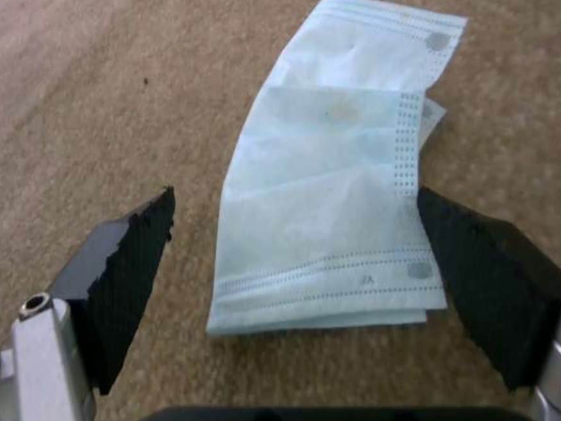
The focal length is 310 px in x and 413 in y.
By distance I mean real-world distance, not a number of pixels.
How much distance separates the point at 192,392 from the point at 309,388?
0.047 m

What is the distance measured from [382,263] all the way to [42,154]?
0.235m

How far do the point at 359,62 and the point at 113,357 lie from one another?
0.135 metres

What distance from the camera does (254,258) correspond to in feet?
0.441

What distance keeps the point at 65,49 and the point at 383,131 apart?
290 mm

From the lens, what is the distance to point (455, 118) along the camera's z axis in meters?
0.147

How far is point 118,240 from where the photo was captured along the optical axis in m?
0.089

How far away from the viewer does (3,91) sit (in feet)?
0.896

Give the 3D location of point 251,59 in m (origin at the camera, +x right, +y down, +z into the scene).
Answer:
(-0.019, -0.073, 0.202)

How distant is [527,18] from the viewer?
16.0cm

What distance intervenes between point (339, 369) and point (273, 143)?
7.9cm

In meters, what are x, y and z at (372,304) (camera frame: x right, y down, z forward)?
(0.034, 0.026, 0.117)

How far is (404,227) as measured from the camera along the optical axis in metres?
0.124

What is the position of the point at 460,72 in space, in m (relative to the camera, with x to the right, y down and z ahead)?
(0.090, -0.052, 0.157)

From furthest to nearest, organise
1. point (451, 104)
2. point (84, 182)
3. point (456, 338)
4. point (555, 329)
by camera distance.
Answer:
point (84, 182) → point (451, 104) → point (456, 338) → point (555, 329)

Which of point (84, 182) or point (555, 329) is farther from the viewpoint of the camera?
point (84, 182)

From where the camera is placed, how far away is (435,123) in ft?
0.478

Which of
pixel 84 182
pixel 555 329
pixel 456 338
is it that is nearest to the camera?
pixel 555 329

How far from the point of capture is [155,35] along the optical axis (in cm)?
24.6

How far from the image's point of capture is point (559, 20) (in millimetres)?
154

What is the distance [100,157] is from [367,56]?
0.553 ft

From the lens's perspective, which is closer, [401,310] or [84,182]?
[401,310]
